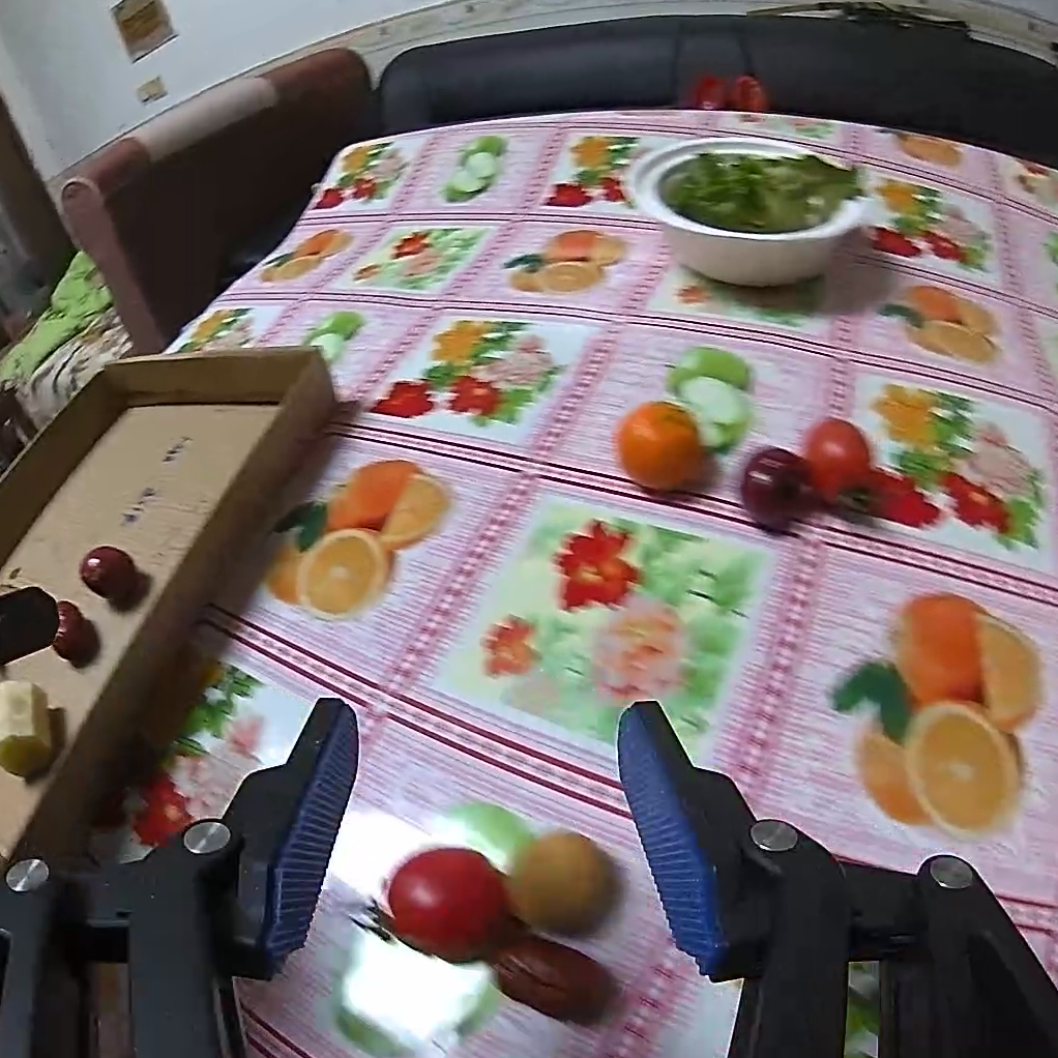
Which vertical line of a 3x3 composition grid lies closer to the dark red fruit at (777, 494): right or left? right
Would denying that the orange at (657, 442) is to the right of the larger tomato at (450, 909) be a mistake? yes
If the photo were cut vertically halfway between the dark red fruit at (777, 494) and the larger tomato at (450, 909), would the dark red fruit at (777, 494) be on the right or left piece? right
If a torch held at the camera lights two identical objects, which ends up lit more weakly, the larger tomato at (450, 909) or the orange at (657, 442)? the orange
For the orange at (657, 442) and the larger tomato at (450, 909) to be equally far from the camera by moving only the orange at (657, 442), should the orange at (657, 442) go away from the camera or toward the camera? toward the camera
